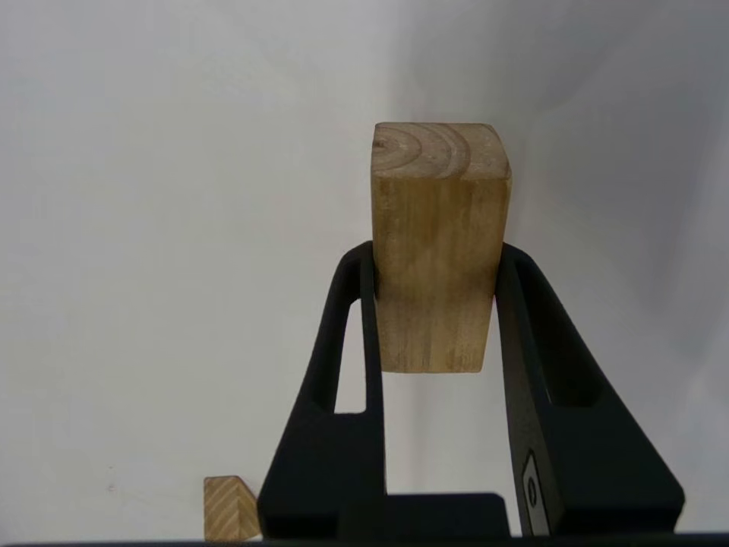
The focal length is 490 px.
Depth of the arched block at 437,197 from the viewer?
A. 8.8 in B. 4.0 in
B. 4.0 in
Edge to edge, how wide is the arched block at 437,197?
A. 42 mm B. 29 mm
B. 29 mm
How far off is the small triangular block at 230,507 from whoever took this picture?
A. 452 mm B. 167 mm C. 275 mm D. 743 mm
C. 275 mm
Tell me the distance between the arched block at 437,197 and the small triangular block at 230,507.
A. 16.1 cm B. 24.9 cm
B. 24.9 cm
